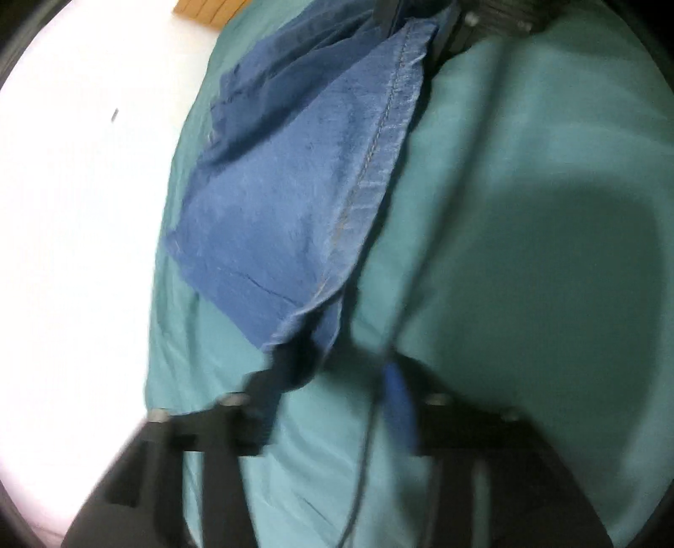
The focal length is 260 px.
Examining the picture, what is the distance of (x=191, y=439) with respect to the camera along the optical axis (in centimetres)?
6.5

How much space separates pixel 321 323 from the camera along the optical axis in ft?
0.43

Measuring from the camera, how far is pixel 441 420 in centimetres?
6.9

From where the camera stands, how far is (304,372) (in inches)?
5.20

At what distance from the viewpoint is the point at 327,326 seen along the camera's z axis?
0.424ft

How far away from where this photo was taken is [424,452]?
0.06 metres
